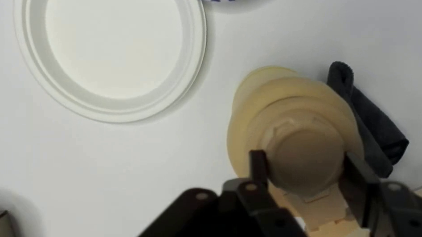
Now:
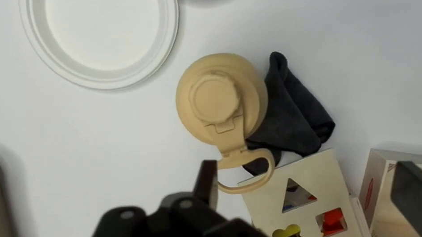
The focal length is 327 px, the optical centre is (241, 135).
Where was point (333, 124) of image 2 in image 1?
[406, 142]
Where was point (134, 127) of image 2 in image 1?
[162, 162]
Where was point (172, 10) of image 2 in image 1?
[198, 19]
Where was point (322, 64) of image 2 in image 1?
[388, 70]
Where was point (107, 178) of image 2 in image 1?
[134, 222]
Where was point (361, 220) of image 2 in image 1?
out of view
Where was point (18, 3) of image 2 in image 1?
[14, 27]
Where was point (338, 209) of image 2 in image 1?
out of view
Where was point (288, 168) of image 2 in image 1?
hidden
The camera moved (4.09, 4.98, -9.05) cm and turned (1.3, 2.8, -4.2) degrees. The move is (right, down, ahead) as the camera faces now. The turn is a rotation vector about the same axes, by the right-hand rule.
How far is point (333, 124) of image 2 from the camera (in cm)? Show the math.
In image 1: (406, 142)
Lens distortion: small
Without the rotation = (406, 142) rotated by (-1.3, -2.8, 4.2) degrees = (385, 160)
Disparity in x = 385 - 333 = 52 px
Pixels from centre = 385 - 241 = 144 px
Depth = (focal length × move right - pixels from centre × move ahead) / disparity = (327 × 4.09 - 144 × (-9.05)) / 52 = (1337.43 - (-1303.2)) / 52 = 2640.63 / 52 = 50.8 cm
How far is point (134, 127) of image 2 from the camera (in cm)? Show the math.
In image 1: (162, 162)
Lens distortion: small
Without the rotation = (162, 162) rotated by (-1.3, -2.8, 4.2) degrees = (143, 163)
Disparity in y = 163 - 127 = 36 px
Pixels from centre = 163 - 135 = 28 px
Depth = (focal length × move down - pixels from centre × move ahead) / disparity = (327 × 4.98 - 28 × (-9.05)) / 36 = (1628.46 - (-253.4)) / 36 = 1881.86 / 36 = 52.3 cm
